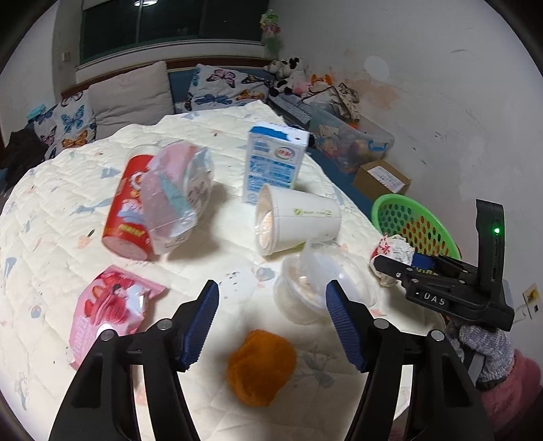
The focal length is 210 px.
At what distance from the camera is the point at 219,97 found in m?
1.196

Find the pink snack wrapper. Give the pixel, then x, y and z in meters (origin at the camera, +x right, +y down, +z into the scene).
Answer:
(109, 309), at (-0.142, 0.069, 0.133)

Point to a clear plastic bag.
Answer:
[176, 197]

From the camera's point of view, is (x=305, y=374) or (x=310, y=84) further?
(x=310, y=84)

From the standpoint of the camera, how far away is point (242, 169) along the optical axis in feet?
1.093

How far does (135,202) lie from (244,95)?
56.33 inches

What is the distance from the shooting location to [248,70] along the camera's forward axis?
1279 millimetres

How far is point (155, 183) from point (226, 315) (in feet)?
0.431

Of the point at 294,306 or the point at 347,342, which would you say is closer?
the point at 347,342

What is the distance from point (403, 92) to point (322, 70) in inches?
26.60

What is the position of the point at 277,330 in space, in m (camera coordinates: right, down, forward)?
(0.006, 0.093, 0.178)

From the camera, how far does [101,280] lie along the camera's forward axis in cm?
15.0

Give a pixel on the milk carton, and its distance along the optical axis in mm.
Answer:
(275, 163), 224 mm

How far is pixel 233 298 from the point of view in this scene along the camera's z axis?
0.193 m

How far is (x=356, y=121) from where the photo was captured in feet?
3.385

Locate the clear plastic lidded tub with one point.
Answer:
(316,292)

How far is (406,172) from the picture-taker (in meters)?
0.889

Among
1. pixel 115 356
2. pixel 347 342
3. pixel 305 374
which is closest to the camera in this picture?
pixel 115 356

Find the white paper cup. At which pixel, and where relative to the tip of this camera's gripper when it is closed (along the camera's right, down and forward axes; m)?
(299, 221), offset (0.028, -0.044, 0.073)

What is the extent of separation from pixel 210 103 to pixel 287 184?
51.87 inches

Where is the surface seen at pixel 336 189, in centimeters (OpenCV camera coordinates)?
(10.9, -6.8, 33.2)

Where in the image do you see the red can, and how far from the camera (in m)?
(129, 207), 0.168 m

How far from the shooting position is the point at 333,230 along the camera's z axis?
0.741 feet
